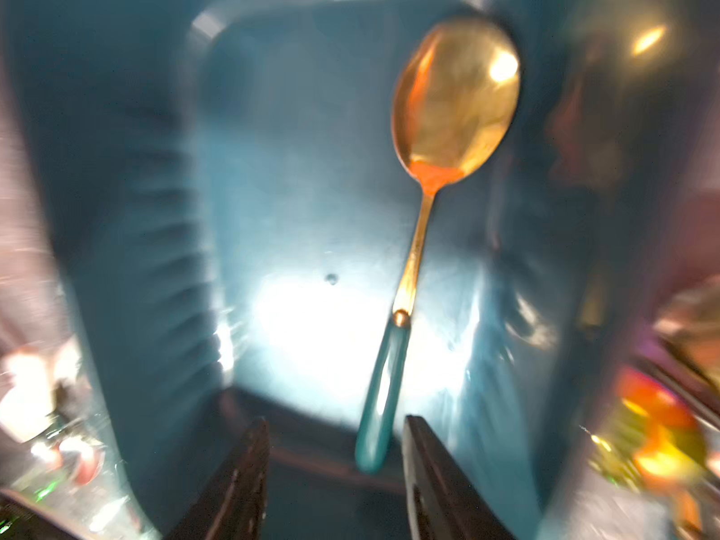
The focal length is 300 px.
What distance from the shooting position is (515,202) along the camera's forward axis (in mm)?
123

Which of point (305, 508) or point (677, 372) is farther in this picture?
point (305, 508)

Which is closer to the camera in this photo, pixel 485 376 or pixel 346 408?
pixel 485 376

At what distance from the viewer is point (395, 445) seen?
0.173m

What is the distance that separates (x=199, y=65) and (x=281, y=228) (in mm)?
77

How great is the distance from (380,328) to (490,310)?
50mm

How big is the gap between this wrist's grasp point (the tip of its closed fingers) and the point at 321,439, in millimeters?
101

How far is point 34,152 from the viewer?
94 mm

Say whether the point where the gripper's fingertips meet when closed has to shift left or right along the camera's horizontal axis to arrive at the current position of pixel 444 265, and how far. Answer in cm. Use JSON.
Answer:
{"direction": "right", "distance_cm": 4.4}

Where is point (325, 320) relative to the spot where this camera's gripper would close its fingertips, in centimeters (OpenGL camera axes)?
(-1.1, 2.5, -6.2)

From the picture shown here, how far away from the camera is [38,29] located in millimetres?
89

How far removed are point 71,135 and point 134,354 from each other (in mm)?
95

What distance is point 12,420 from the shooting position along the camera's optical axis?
0.231 m

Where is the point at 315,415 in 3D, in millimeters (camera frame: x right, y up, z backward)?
(-27, -80, -178)

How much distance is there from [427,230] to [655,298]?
87 millimetres

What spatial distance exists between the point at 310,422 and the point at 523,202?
155 mm

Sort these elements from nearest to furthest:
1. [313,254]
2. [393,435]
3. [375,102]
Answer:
[375,102]
[313,254]
[393,435]

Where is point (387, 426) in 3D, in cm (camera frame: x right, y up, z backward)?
(1.4, -7.8, -16.5)

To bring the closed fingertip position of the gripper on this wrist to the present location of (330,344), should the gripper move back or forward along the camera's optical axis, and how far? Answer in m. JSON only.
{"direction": "forward", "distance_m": 0.065}

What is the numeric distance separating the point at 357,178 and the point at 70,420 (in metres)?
0.293

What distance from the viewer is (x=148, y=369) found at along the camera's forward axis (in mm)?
151

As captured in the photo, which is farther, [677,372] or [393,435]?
[393,435]

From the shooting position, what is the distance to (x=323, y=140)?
13.0 cm

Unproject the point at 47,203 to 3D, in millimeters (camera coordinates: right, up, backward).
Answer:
(-114, 23, -101)

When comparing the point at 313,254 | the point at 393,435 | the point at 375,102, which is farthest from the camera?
the point at 393,435

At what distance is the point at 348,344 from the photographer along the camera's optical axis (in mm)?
158

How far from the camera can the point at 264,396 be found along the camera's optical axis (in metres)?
0.183
